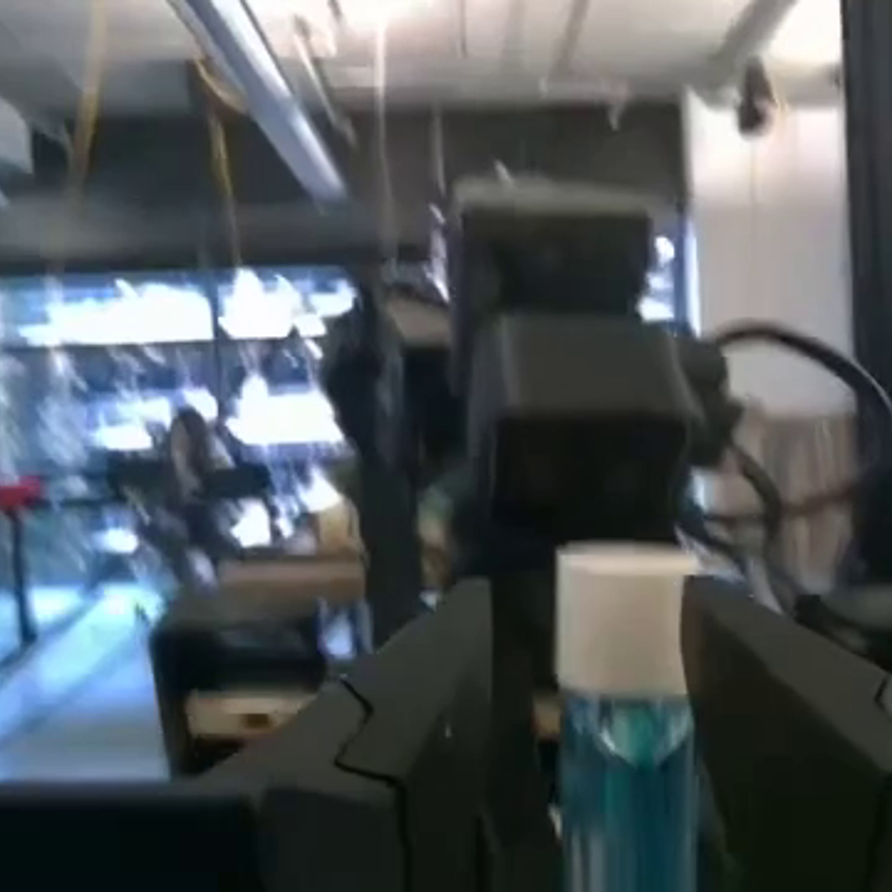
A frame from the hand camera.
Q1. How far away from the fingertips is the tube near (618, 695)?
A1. approximately 0.6 in

